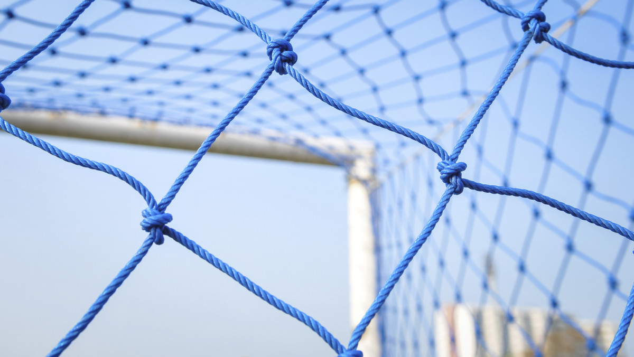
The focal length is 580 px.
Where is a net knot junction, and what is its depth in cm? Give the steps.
Location: (155, 223)
Endpoints: (150, 208), (161, 243)
Apparent size = sqrt((161 - 150)^2 + (243 - 208)^2) = 37 px
Physical size: about 1.8 cm
Distance from the camera = focal length * physical size / apparent size = 580 * 1.8 / 37 = 28.2 cm
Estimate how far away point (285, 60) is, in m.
0.33
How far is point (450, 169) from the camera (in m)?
0.30
